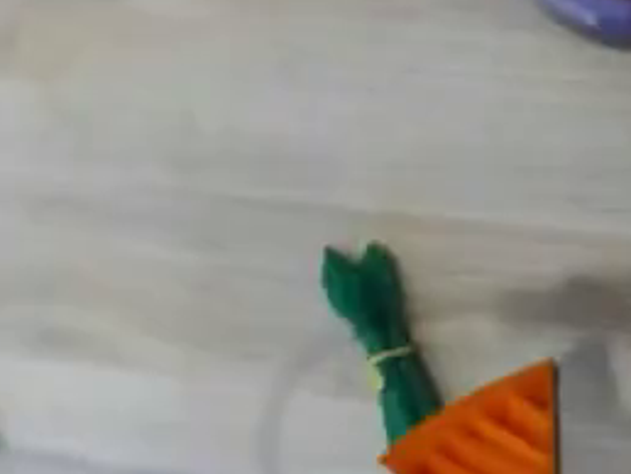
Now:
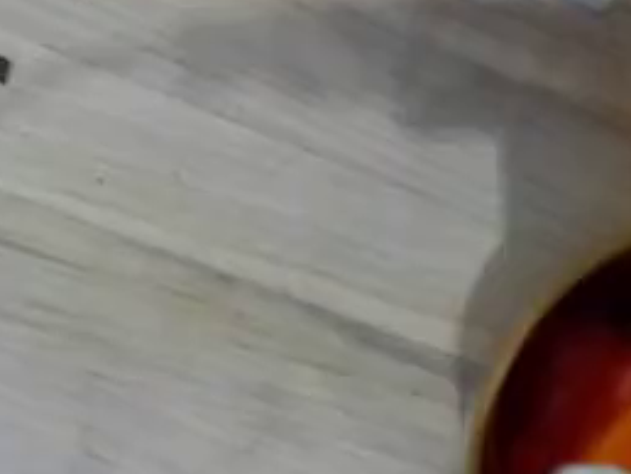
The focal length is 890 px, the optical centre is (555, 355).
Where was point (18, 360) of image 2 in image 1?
[238, 7]
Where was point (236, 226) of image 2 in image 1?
out of view
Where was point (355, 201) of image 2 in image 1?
out of view
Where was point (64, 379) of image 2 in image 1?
[266, 12]
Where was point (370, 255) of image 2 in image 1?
out of view
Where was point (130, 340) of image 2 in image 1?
out of view
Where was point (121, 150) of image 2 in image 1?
out of view
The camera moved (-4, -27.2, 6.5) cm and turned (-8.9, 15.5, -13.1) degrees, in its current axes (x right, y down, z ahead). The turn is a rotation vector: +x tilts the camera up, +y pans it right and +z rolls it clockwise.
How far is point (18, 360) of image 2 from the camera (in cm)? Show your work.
Same point in image 1: (238, 7)
Lens distortion: small
Without the rotation = (238, 7) rotated by (8.9, -15.5, 13.1) degrees = (18, -342)
Shift in y = -342 - 360 = -702 px
Pixels from centre = -342 - 355 = -697 px
Depth = (focal length * move down - pixels from centre * move ahead) / shift = (890 * (-27.2) - (-697) * 6.5) / (-702) = (-24208 - (-4530.5)) / (-702) = -19677.5 / (-702) = 28.0 cm
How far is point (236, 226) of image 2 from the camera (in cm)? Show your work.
Same point in image 1: out of view, so can't triangulate
Depth by eye ~ 28.3 cm
